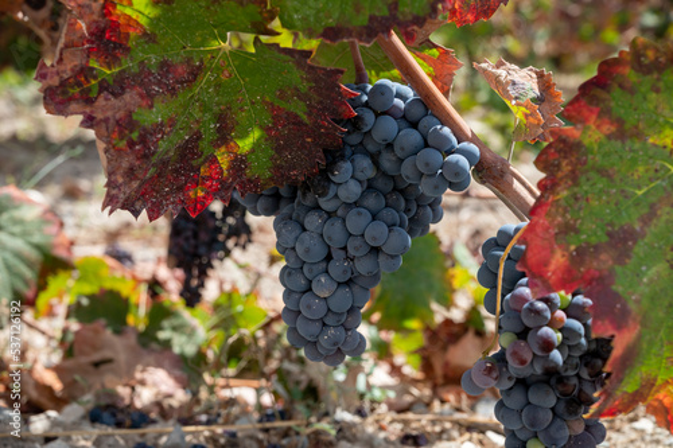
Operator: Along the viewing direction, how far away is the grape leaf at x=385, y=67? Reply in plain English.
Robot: 50.9 cm or so.
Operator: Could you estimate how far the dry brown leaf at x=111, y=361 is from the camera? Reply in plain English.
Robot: Maybe 73.3 cm.
